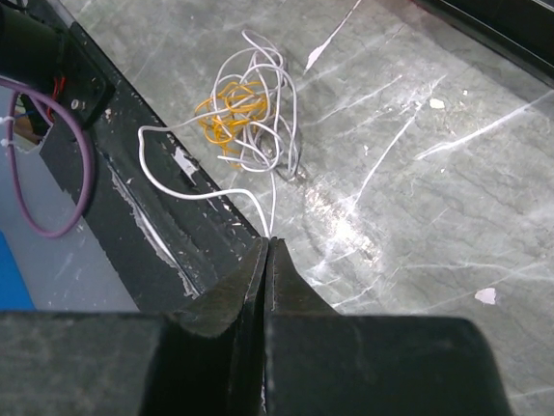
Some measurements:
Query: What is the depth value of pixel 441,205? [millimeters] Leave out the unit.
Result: 205
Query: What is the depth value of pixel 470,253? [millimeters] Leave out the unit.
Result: 196
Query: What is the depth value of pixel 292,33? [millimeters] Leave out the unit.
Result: 261
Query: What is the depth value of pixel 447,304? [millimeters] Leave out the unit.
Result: 199
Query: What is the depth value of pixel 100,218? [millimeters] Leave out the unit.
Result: 340
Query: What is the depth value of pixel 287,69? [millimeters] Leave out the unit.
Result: 261
